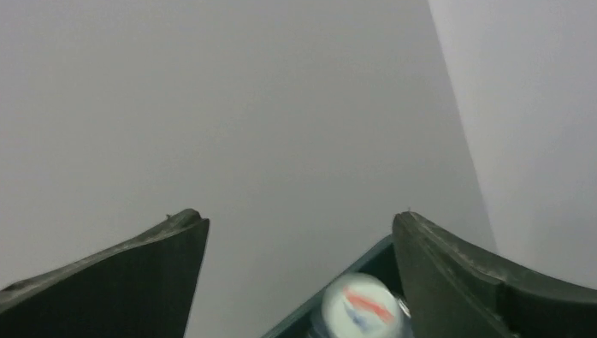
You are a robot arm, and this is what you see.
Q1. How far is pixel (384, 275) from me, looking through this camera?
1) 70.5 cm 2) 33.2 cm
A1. 2)

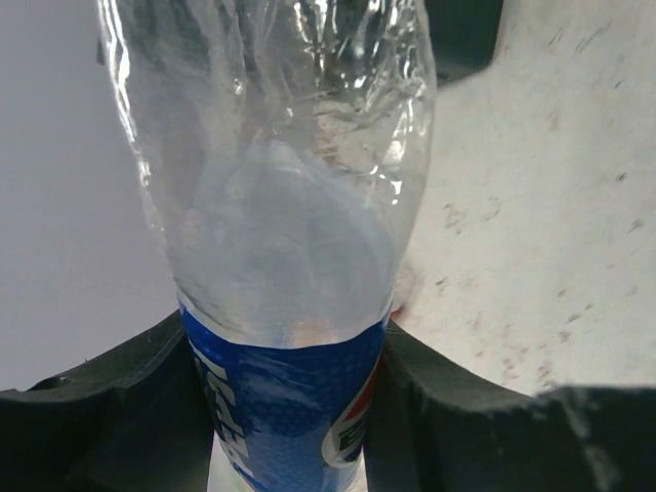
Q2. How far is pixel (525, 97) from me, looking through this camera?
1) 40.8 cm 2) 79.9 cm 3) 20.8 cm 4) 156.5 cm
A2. 1)

